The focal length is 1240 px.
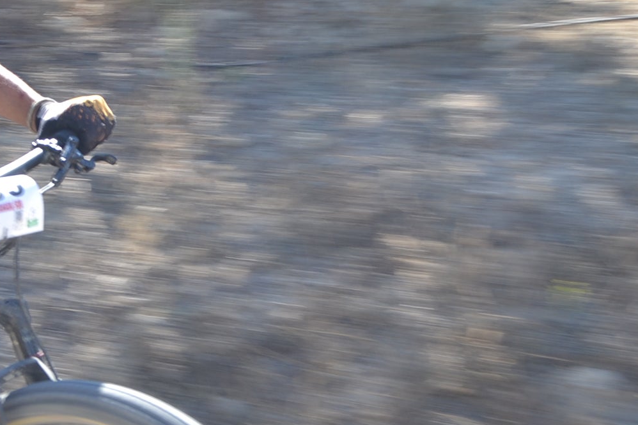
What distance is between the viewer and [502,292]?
153 inches

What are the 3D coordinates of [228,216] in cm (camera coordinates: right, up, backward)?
(-33, -2, -451)

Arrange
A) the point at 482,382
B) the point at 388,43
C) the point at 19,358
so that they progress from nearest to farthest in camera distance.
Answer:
1. the point at 19,358
2. the point at 482,382
3. the point at 388,43

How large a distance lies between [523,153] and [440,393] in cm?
132

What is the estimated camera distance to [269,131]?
5055 millimetres

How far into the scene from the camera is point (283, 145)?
4923mm

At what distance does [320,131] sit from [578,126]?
39.5 inches

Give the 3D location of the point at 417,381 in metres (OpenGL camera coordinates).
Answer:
(0.29, -0.49, -3.65)

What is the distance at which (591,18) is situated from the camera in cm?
610

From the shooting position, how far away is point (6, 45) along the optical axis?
632cm

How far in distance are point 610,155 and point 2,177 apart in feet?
8.86

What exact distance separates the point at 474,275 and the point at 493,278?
2.4 inches

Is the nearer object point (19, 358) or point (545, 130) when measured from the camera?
point (19, 358)

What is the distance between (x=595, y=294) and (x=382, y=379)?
2.32 ft

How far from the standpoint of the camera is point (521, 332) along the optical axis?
12.2 feet

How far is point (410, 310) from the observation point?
3873 millimetres

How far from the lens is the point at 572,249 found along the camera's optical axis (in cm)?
400

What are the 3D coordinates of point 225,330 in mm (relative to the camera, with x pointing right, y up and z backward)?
(-300, -378, -3962)

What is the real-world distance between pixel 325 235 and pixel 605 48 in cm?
201

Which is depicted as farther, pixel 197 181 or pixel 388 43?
pixel 388 43

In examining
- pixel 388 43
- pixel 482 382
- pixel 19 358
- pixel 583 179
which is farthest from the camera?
pixel 388 43

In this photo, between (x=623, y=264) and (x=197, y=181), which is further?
(x=197, y=181)

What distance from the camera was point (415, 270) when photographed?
13.2ft
